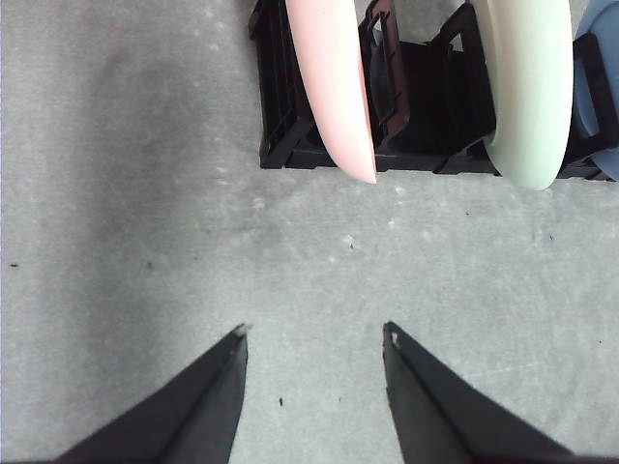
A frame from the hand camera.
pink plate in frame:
true
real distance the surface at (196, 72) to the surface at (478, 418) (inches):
12.3
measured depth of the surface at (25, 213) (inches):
10.4
